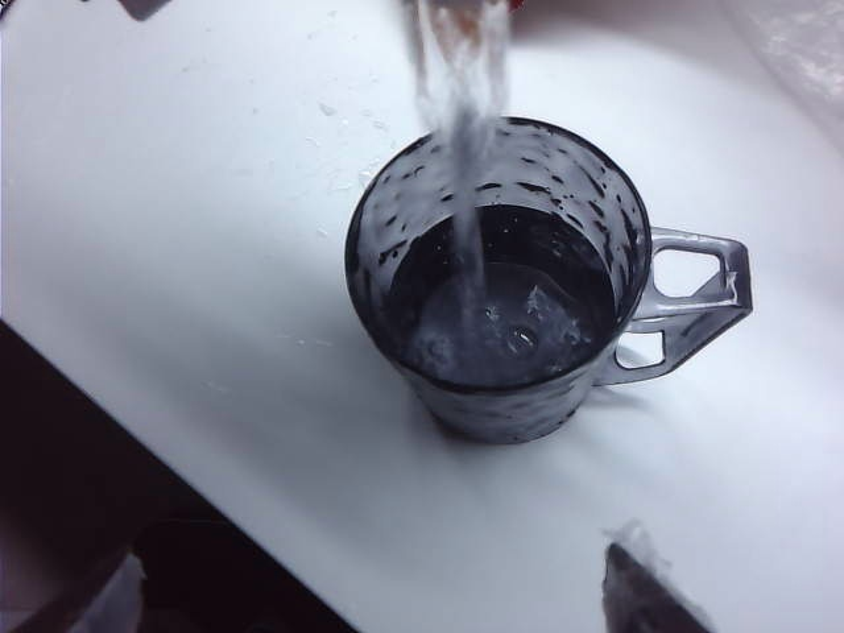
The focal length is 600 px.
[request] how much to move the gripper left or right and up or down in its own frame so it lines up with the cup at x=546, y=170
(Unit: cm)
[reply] Go 4.1 cm right and 2.6 cm up.
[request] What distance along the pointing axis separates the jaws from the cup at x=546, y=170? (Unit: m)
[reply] About 0.111 m along the axis.
